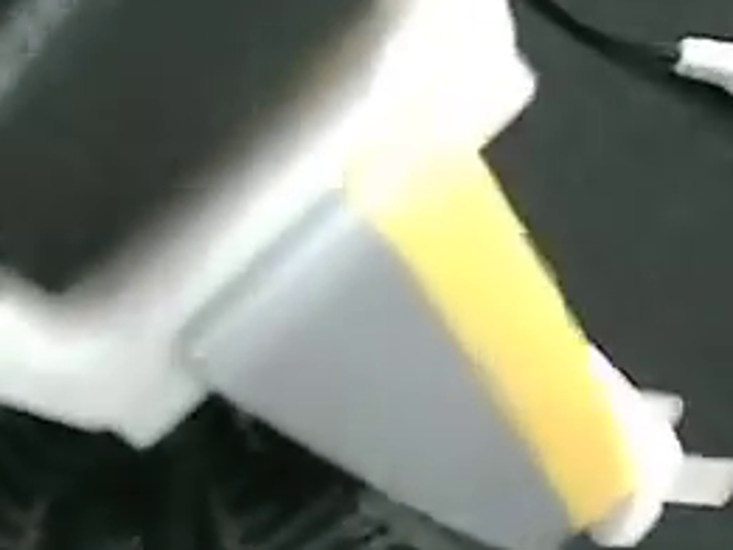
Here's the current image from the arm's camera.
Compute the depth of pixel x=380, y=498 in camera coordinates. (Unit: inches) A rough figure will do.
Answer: 4 in
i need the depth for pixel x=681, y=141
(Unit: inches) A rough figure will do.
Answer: 15 in
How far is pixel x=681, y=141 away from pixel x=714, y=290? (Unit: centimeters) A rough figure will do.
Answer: 5 cm
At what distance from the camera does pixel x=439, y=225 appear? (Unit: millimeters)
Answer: 94 mm
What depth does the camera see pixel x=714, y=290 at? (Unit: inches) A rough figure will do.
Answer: 14 in
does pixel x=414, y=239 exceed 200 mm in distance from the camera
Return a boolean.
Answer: false
